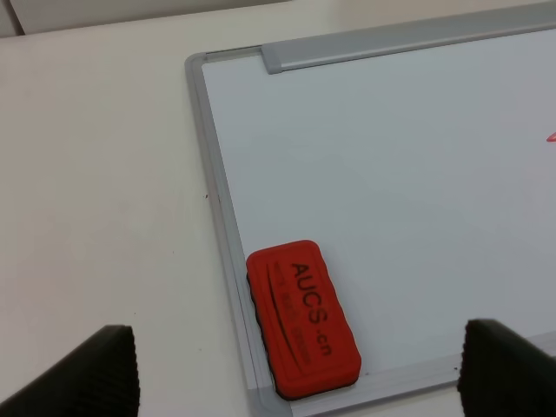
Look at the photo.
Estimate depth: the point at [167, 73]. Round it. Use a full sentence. The z-distance from the camera to the point at [167, 73] is 0.54 meters.
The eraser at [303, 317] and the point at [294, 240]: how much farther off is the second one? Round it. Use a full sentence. With the eraser at [303, 317] set to zero depth, the point at [294, 240] sits at 0.05 meters.
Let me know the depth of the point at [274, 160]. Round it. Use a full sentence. Seen from the camera, the point at [274, 160] lies at a depth of 0.47 meters.
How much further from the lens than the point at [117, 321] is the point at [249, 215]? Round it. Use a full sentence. The extra depth of the point at [249, 215] over the point at [117, 321] is 0.06 meters.
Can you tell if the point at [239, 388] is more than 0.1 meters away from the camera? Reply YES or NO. YES
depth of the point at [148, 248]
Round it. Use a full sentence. The point at [148, 248] appears at a camera distance of 0.40 meters.
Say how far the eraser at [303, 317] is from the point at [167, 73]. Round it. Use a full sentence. The 3D distance between the eraser at [303, 317] and the point at [167, 73] comes to 0.31 meters.
